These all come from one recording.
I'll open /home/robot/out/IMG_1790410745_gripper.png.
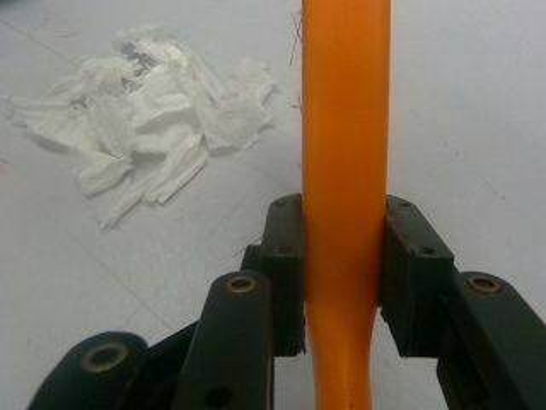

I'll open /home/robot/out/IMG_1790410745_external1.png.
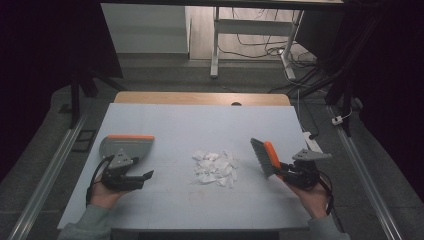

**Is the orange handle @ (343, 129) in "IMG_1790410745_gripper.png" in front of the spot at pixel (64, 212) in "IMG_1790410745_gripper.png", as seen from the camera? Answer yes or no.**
Yes.

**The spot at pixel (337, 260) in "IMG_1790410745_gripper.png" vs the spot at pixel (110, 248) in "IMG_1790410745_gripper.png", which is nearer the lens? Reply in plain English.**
Closer: the spot at pixel (337, 260) in "IMG_1790410745_gripper.png"

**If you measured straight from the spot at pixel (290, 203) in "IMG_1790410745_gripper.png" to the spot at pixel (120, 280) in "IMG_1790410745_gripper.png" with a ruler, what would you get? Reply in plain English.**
About 4.8 inches apart.

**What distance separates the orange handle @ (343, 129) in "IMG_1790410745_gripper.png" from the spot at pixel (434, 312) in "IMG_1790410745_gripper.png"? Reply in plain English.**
Roughly 1.8 inches.

